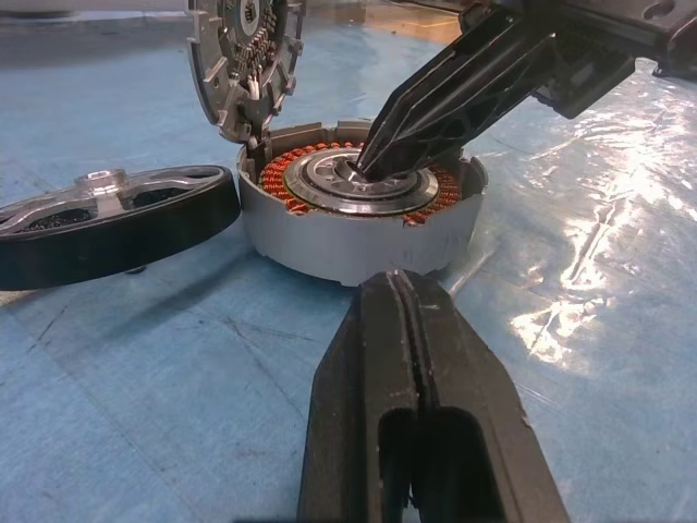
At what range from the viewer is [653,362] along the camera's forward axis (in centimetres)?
13.8

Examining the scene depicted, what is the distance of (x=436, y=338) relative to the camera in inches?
2.73

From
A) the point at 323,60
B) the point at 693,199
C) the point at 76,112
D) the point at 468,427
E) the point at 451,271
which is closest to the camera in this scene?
the point at 468,427

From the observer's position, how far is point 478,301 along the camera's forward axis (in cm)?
15.7

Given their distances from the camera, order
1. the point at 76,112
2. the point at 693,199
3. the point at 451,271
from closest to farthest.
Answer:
the point at 451,271 → the point at 693,199 → the point at 76,112

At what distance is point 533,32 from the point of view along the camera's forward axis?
0.130 metres

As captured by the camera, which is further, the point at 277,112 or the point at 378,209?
the point at 277,112

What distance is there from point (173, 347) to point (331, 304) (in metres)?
0.052

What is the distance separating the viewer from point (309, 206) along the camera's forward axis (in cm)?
14.4

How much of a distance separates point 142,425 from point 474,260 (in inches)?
5.22

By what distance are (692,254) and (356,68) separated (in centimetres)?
35.3

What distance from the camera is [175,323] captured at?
13.6 centimetres

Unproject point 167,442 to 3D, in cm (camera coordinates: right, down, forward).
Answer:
(-4.4, 4.4, 10.3)

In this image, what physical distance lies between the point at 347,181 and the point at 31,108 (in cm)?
27.1

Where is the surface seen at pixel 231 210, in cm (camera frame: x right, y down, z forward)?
(-3.9, -1.8, 14.2)

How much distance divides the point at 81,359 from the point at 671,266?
0.753 ft

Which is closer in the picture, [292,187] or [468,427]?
[468,427]

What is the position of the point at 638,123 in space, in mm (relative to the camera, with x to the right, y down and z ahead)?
(248, -120, 362)

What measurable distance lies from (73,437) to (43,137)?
0.224m

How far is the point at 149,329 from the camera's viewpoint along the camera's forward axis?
133mm

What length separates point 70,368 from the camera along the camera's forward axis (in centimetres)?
11.9

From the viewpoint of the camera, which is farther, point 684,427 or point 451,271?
point 451,271

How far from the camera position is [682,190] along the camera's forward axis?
25.4cm
